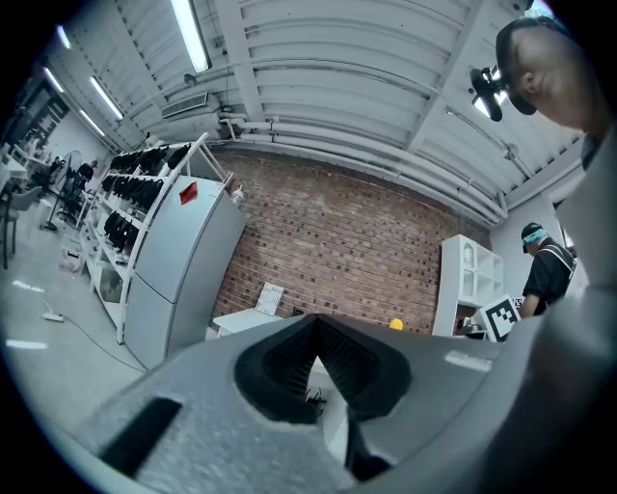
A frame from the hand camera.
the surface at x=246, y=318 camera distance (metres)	0.86
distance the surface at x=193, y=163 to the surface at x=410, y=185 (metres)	2.53
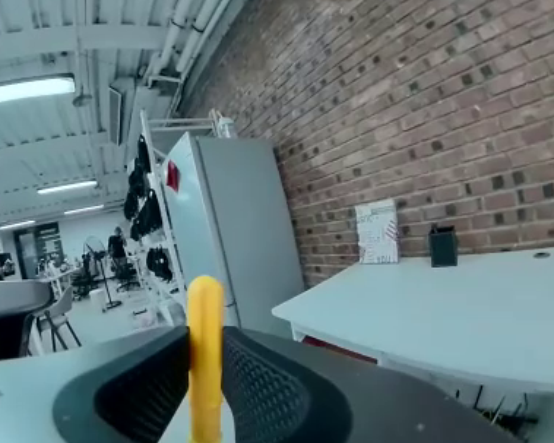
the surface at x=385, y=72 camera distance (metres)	0.82
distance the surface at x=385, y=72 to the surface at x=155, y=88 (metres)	1.99
